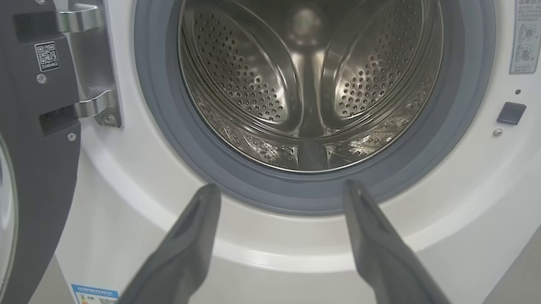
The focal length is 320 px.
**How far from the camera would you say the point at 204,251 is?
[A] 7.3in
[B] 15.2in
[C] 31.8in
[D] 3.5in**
[D]

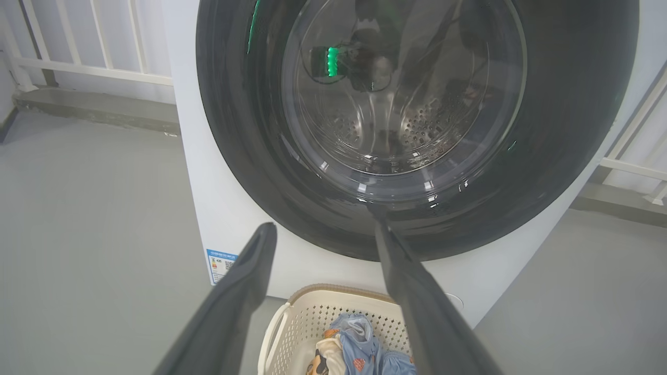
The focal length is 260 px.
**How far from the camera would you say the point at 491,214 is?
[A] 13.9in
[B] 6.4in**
[A]

